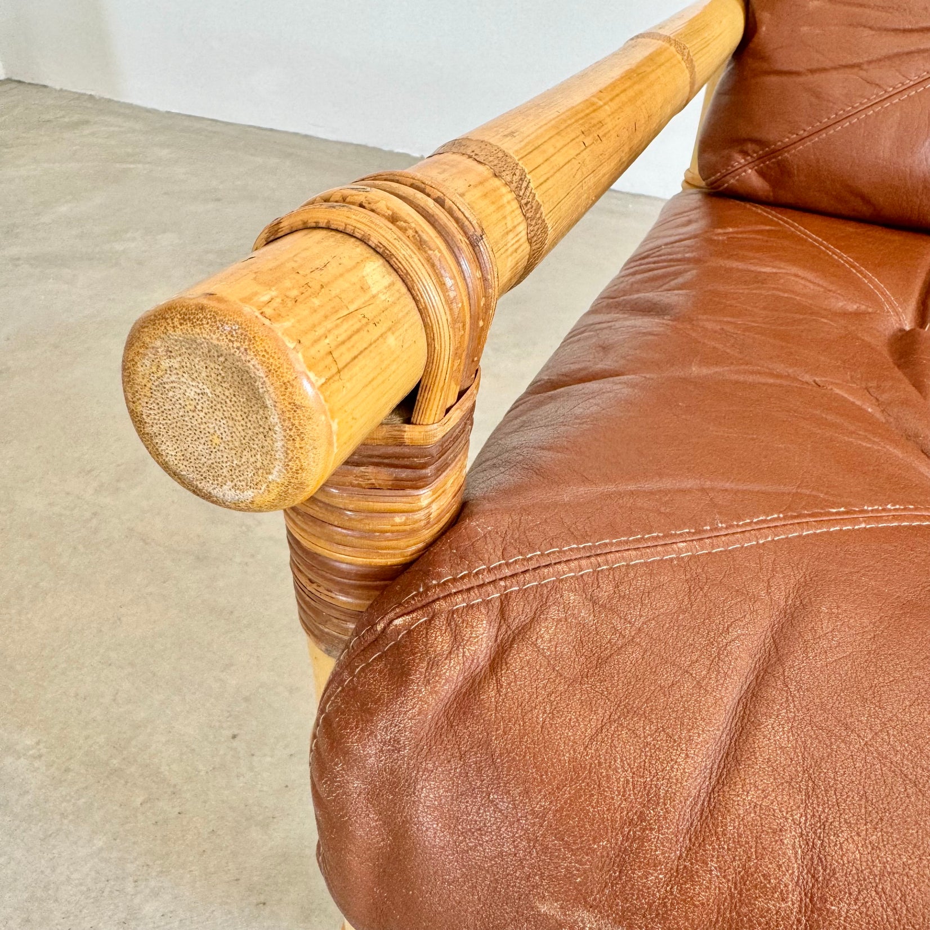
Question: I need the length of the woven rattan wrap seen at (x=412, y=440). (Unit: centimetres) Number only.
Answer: 15.6

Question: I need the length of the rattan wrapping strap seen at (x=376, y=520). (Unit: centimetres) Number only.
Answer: 10.4

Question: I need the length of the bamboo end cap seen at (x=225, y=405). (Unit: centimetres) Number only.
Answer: 6.7

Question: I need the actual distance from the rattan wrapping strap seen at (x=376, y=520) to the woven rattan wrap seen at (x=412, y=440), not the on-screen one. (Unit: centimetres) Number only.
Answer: 3.8

